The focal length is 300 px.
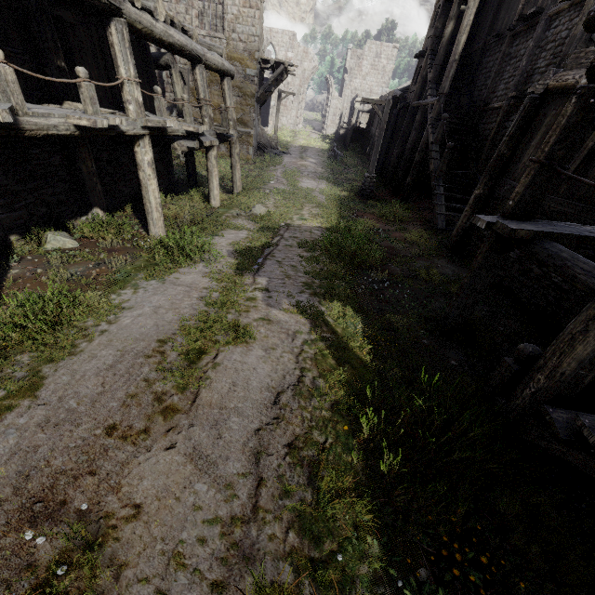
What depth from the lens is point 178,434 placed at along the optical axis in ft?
10.2

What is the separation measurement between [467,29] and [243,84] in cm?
1320

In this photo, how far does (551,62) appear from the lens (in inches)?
417

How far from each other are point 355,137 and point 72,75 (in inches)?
1545

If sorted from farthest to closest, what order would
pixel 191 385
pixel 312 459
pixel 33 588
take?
pixel 191 385, pixel 312 459, pixel 33 588

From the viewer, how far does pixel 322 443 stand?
3.28 meters

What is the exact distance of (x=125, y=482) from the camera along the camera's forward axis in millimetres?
2674

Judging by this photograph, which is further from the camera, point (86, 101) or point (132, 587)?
point (86, 101)

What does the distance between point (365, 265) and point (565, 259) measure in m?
4.90

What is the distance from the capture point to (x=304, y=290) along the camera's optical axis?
6.30m

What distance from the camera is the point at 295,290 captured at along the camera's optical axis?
6.26 metres

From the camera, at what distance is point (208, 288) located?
18.7 feet

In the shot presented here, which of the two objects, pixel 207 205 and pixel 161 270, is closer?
pixel 161 270

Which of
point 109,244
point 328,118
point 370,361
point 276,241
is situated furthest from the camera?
point 328,118

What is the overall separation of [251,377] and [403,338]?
3005mm

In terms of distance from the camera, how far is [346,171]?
79.3 ft

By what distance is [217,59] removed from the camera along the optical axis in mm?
10586

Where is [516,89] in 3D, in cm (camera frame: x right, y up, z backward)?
(893, 848, -1214)

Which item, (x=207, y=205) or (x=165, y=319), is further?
(x=207, y=205)

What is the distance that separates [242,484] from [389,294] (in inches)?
215

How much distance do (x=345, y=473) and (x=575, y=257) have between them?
360cm

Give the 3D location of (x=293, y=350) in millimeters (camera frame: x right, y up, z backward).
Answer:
(-64, -797, -4516)

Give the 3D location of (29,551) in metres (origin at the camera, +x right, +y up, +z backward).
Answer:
(-1.98, -1.88, -2.20)
